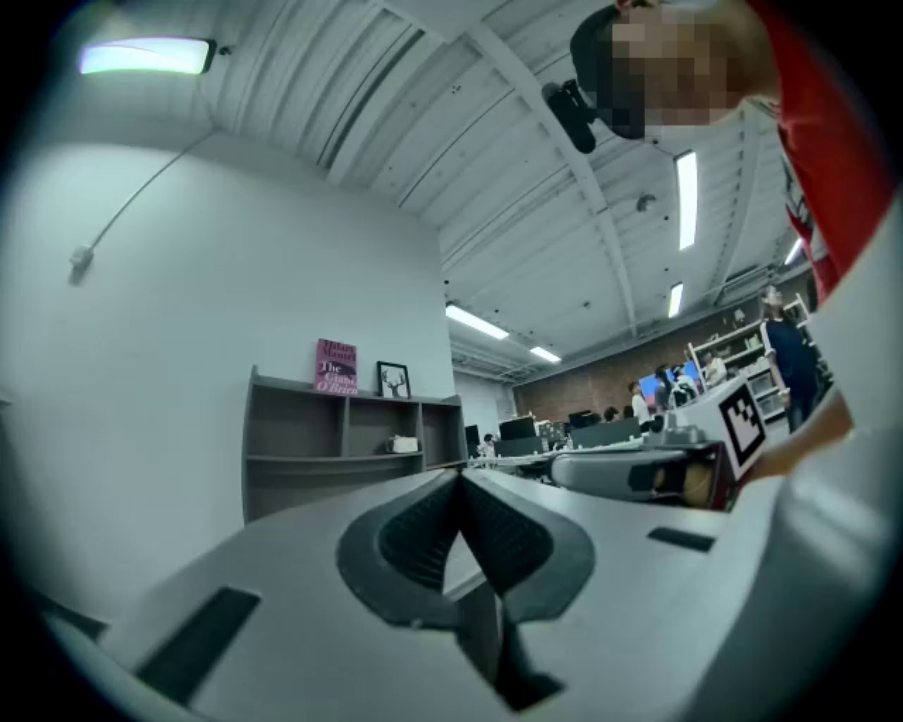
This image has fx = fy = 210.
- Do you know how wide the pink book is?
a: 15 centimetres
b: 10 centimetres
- a
